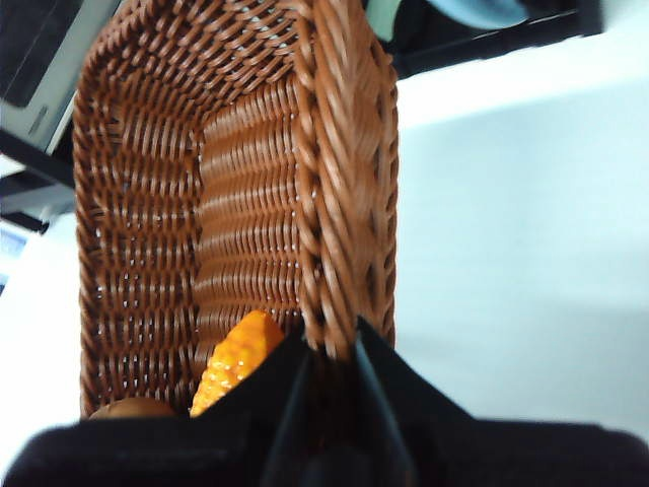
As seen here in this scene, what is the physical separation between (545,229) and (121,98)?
284mm

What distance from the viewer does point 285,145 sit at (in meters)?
0.212

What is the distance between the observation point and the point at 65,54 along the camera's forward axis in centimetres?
58.1

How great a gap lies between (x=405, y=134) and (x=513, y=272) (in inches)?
7.19

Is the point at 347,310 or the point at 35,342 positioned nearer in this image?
the point at 347,310

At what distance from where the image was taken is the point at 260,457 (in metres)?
0.063

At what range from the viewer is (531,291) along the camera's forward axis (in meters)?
0.315

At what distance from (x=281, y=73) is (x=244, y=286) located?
103mm

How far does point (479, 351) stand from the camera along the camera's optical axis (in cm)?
31.8

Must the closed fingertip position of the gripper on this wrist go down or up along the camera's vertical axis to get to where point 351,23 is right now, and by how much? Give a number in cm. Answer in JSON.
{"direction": "up", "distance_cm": 8.1}

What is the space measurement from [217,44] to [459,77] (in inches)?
11.50

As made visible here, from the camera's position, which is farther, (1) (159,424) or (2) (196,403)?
(2) (196,403)

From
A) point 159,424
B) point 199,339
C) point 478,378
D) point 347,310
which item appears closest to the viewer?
point 159,424

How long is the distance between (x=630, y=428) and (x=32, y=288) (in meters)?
0.884

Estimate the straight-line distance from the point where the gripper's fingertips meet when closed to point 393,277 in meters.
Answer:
0.034

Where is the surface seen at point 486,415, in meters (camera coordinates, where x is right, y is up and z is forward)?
(0.100, -0.113, 0.299)

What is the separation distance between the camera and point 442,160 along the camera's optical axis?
405mm

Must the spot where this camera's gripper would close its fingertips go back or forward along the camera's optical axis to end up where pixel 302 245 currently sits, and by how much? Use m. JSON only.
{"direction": "back", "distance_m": 0.019}

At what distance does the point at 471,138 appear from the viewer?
0.398 m

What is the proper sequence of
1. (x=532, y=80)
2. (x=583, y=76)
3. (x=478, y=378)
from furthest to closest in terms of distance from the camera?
(x=532, y=80)
(x=583, y=76)
(x=478, y=378)

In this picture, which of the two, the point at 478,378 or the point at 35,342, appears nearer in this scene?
the point at 478,378

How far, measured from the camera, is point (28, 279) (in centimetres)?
83.3

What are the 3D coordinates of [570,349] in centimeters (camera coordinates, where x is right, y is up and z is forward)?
(14.8, -6.7, 28.7)

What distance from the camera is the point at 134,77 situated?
0.233m

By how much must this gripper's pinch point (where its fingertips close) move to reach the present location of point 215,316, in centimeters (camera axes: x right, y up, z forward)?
(-6.1, -1.2, 10.3)

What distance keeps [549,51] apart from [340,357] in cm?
38.2

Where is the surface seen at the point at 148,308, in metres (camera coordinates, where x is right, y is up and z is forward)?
(-0.097, -0.035, 0.243)
